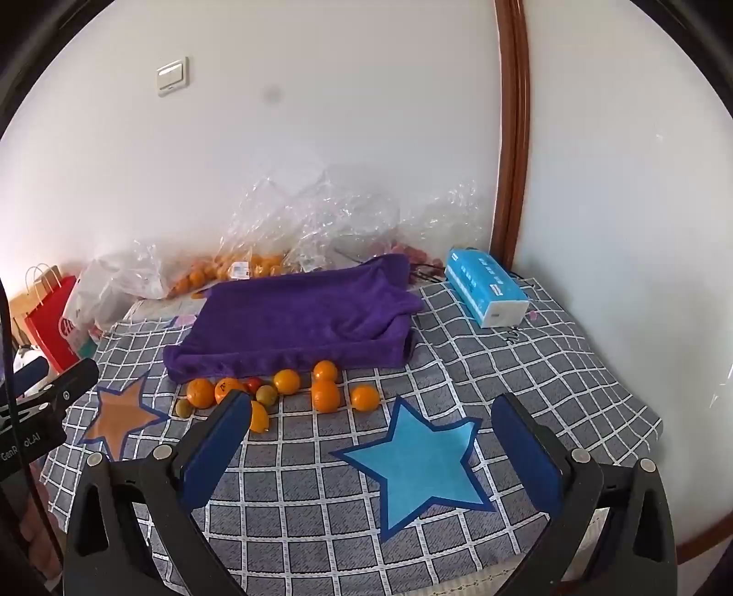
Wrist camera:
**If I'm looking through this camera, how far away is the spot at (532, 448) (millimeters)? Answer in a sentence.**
From the lens, the spot at (532, 448) is about 72mm away.

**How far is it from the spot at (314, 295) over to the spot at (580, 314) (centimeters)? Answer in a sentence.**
The estimated distance from the spot at (580, 314) to the spot at (314, 295) is 53.1cm.

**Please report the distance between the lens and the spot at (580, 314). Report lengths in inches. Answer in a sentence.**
The range from the camera to the spot at (580, 314) is 18.1in.

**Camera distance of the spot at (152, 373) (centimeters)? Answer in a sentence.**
The spot at (152, 373) lies at roughly 35.1cm from the camera.

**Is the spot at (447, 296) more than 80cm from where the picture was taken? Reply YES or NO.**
NO

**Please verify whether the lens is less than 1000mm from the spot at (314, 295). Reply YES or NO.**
YES

